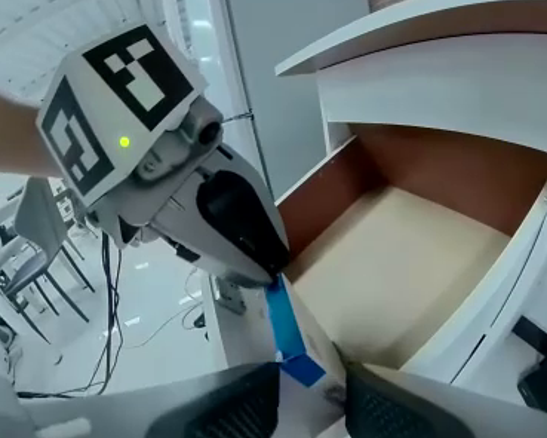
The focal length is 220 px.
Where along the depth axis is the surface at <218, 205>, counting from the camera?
20.2 cm.
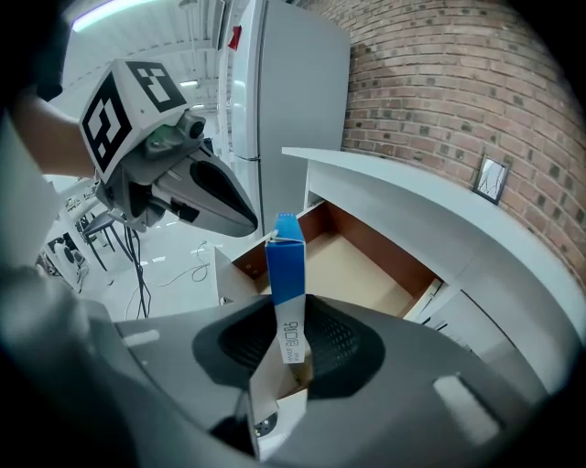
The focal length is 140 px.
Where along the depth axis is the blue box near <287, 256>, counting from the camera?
8.6 cm.
